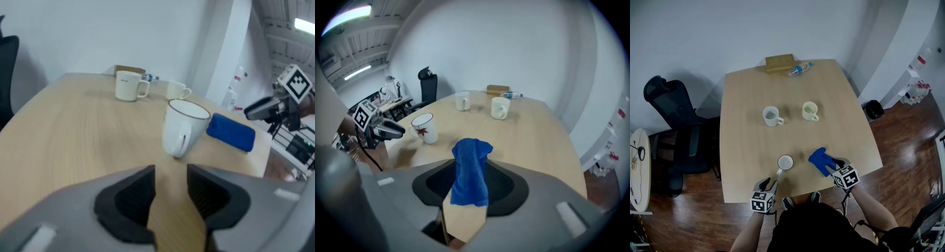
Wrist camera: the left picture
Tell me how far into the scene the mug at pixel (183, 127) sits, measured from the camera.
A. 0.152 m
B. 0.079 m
A
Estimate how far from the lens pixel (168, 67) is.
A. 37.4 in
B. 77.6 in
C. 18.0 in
A
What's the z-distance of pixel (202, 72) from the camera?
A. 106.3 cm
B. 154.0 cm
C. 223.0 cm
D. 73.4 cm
A
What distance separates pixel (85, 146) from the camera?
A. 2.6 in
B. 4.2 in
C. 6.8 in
C
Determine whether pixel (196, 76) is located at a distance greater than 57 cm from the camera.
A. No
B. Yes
B
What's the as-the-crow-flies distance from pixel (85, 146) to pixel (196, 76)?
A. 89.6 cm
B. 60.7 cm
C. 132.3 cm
C
